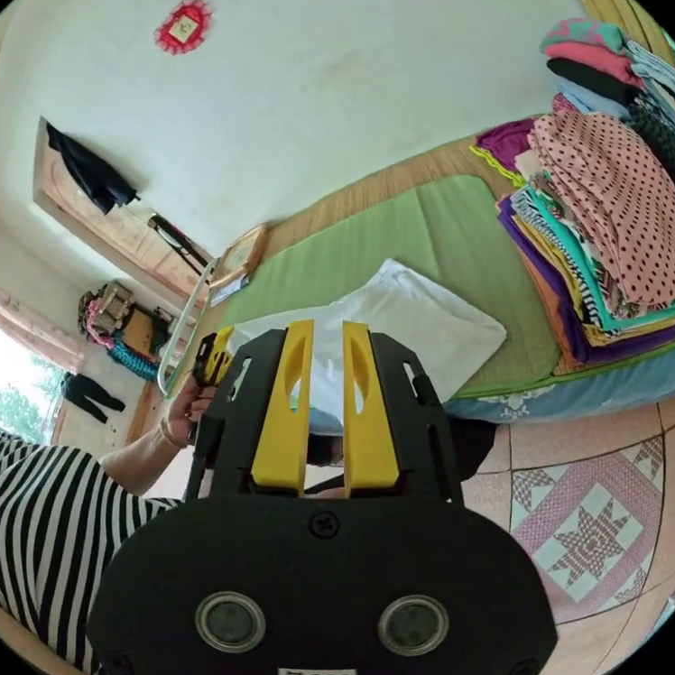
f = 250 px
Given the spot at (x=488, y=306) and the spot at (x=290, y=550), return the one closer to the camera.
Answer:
The spot at (x=290, y=550)
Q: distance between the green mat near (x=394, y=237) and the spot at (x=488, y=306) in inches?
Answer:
About 14.1 inches
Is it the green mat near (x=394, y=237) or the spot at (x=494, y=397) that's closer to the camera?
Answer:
The spot at (x=494, y=397)
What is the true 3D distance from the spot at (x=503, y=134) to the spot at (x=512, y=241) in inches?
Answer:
About 19.1 inches
